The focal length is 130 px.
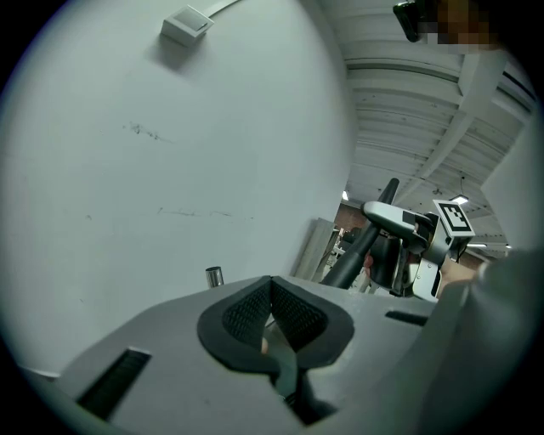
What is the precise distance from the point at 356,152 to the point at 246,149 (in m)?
2.832

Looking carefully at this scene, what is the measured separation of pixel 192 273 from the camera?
0.345 meters

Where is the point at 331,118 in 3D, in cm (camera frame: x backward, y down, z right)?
(-72.4, -68.5, 41.8)

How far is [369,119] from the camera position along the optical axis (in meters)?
1.276

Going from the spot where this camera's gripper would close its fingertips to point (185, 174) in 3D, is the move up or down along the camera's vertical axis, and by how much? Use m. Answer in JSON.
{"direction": "up", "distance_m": 0.150}

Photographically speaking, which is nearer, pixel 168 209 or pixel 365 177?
pixel 168 209

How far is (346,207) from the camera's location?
5.320m

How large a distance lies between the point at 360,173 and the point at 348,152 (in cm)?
226.0

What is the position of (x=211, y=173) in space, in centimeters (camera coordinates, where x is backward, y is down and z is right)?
(-30.8, -11.0, -15.7)

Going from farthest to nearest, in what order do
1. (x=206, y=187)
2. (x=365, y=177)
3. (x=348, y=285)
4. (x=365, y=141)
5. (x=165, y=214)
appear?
(x=365, y=177)
(x=365, y=141)
(x=206, y=187)
(x=165, y=214)
(x=348, y=285)

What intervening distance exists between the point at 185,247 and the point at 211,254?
0.297 feet

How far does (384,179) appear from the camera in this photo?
2612 millimetres

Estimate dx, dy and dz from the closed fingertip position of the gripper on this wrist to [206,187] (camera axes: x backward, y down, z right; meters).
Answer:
(-0.200, -0.128, -0.178)

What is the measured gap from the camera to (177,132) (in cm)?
21.1

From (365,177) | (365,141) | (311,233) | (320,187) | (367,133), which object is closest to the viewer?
(320,187)

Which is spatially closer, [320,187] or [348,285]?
[348,285]

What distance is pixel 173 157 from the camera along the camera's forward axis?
227 mm

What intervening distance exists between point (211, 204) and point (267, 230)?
0.298 m

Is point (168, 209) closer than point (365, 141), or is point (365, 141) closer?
point (168, 209)

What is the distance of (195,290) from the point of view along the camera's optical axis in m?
0.367

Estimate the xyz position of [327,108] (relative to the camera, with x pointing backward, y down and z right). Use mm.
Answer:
(-649, -702, 366)

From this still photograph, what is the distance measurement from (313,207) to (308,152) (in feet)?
1.341

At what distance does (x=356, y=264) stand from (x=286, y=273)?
0.854m

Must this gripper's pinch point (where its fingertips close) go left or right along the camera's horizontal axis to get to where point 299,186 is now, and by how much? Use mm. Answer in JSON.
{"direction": "right", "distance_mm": 144}

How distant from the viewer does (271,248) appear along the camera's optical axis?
25.70 inches

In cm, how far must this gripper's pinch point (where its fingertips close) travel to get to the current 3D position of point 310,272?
92.8

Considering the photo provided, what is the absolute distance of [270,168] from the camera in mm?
465
